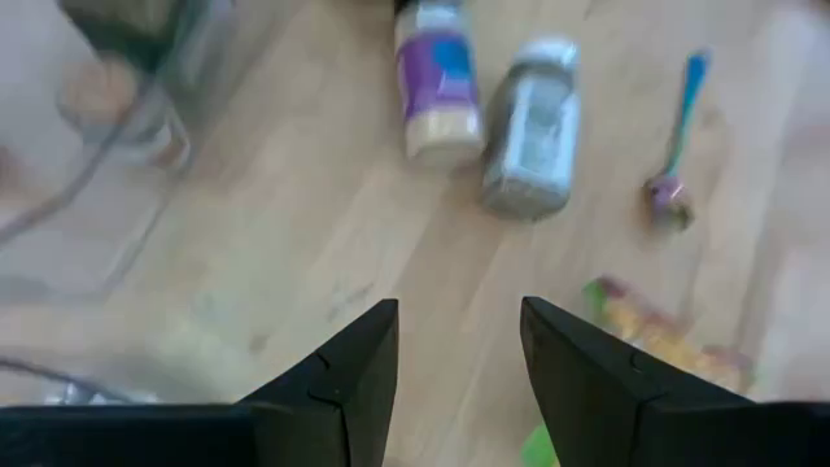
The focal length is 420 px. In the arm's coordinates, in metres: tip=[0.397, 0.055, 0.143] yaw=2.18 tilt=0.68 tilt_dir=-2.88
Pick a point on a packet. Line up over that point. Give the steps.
Packet: pixel (655, 334)
Where the gripper would land: (371, 338)
Gap right in the image ≈ 0.147 m
Gap up in the image ≈ 0.001 m
Image right, in the arm's axes = (cos(yaw), sin(yaw)) = (cos(2.18), sin(2.18)) = (-0.572, 0.820)
Image up, in the arm's axes = (-sin(yaw), cos(yaw)) = (-0.820, -0.572)
Move = gap right × image right + gap up × image up = 0.147 × (-0.572, 0.820) + 0.001 × (-0.820, -0.572) = (-0.085, 0.120) m
Target = tip + move = (0.397, 0.055) + (-0.085, 0.120) = (0.312, 0.175) m
Distance to move = √((-0.085)² + 0.120²) = 0.147 m
Lined up before moving (within 0.02 m)? 0.147 ≥ 0.02, so no
